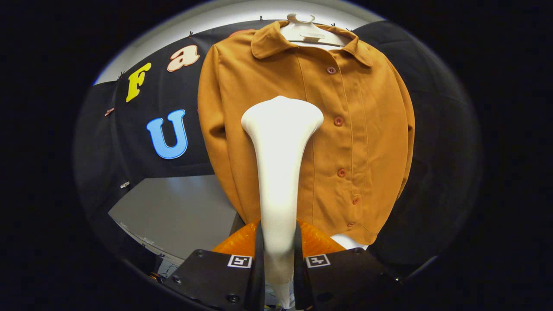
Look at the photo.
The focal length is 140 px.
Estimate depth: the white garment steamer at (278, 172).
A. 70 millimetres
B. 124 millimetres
B
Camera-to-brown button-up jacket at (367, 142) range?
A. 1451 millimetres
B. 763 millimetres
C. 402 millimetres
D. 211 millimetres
D
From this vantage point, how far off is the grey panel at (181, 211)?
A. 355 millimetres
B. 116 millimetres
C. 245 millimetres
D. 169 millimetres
C
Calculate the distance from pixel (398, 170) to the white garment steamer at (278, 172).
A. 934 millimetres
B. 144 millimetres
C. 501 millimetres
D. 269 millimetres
D
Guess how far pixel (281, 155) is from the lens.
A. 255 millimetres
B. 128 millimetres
B
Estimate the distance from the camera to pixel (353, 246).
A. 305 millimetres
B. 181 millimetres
A
